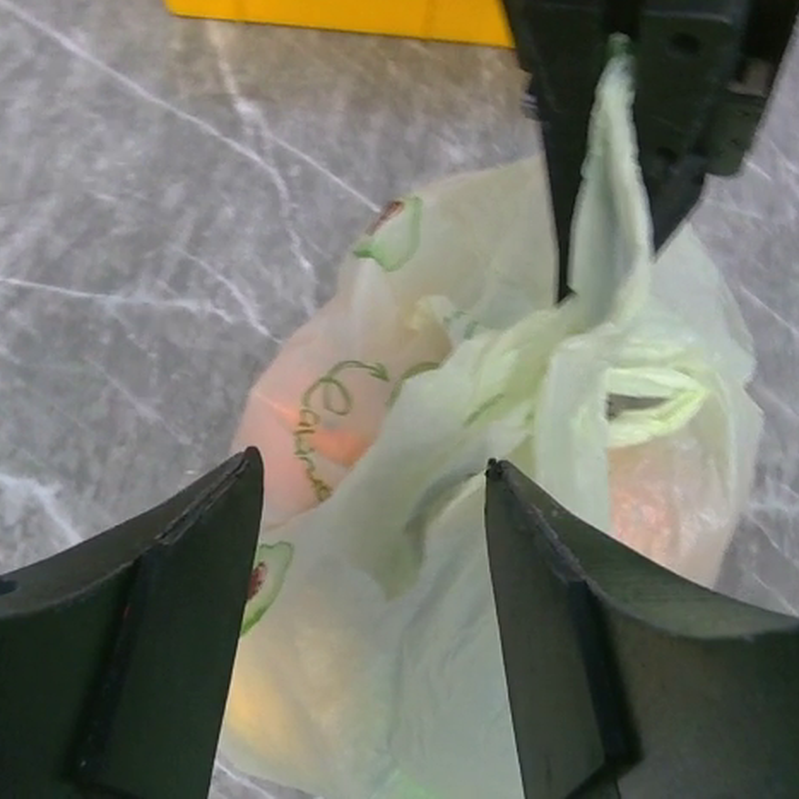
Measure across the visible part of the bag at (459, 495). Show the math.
True size ~ 32.3 cm
Edge pixels: (226, 756), (693, 235)
Size in the image = sqrt((693 - 226)**2 + (756 - 235)**2) = 700 px
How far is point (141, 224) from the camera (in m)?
0.398
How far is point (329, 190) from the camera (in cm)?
42.1
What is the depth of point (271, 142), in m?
0.425
